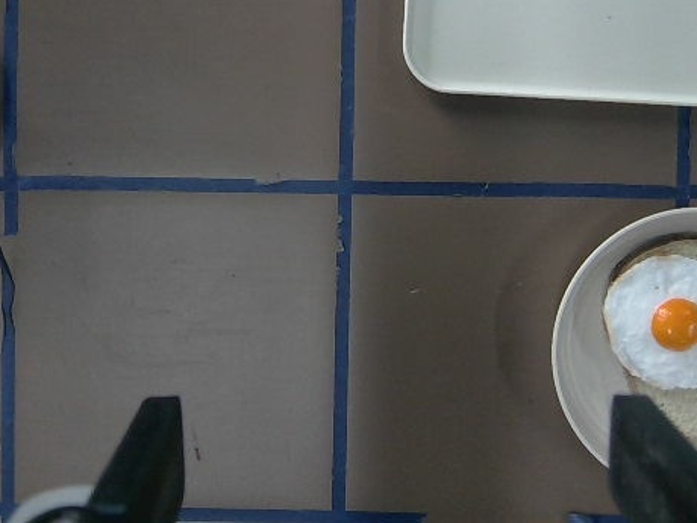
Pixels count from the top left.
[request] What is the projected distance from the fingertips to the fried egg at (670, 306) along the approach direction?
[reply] 0.307 meters from the fingertips.
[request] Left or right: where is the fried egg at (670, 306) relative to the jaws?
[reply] The answer is right.
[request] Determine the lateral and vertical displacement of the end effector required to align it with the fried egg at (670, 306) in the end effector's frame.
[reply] You'd move 0.210 meters right and 0.075 meters down.
